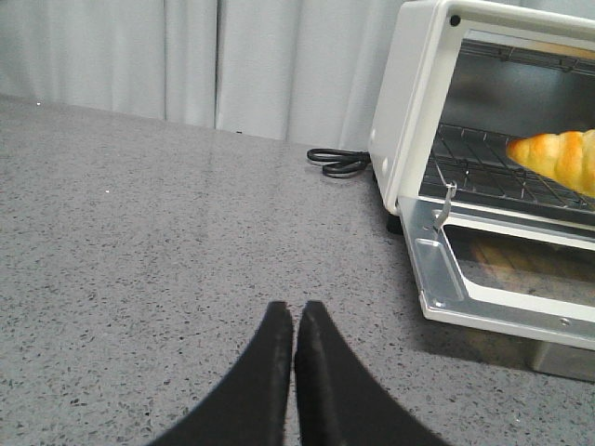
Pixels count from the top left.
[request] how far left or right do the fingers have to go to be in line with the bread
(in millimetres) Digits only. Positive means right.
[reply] 218
